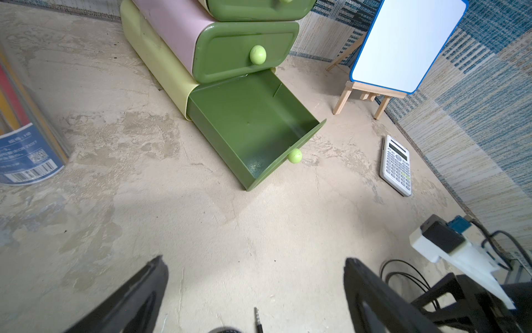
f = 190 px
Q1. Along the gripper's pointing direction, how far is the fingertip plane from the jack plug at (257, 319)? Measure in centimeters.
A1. 4.6 cm.

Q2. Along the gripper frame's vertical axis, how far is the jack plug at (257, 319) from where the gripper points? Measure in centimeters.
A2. 14.7 cm down.

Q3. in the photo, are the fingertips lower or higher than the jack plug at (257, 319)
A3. Higher.

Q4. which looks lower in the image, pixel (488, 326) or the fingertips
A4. Pixel (488, 326).

